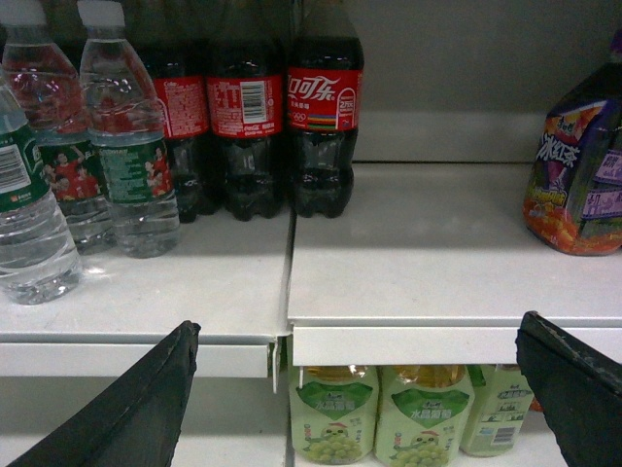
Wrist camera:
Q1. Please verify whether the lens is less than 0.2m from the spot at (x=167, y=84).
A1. nope

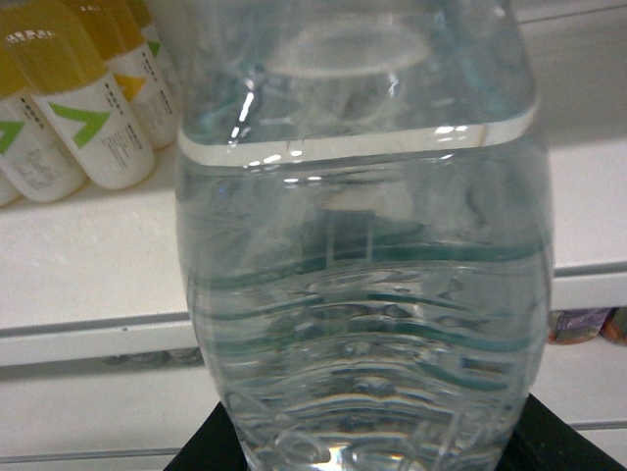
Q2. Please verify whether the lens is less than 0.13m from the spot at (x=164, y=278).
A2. nope

